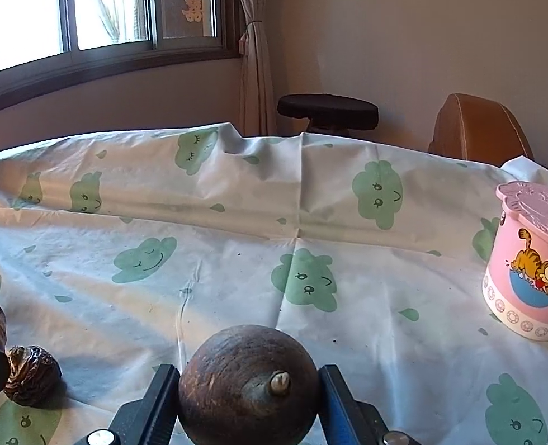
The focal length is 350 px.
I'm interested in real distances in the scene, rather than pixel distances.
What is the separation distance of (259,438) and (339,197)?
8.89 inches

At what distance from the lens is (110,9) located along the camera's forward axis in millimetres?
1318

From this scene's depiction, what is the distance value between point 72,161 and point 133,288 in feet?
0.700

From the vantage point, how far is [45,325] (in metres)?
0.179

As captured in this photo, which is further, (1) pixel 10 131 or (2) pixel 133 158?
(1) pixel 10 131

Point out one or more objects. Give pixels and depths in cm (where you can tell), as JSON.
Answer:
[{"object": "small wrinkled fruit", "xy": [32, 374], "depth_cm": 13.0}, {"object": "round brown fruit", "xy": [247, 402], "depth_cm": 8.4}, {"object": "pink cup", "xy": [547, 268]}]

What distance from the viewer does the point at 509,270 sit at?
0.192m

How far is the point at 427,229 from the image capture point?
0.273 m

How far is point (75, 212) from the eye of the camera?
32.0 centimetres

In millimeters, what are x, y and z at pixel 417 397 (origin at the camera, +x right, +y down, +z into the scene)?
(77, 87, 150)

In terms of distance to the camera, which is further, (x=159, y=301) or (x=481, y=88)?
(x=481, y=88)

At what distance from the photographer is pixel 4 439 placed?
10.8 cm

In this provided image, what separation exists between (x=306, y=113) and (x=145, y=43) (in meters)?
0.954

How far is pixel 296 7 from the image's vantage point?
2102 mm

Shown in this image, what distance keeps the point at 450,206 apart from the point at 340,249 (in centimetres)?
11.3

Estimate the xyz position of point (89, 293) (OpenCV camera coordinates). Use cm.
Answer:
(-12.8, 4.6, 21.1)

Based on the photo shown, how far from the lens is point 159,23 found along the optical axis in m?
1.558

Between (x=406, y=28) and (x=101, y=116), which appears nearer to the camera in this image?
(x=101, y=116)
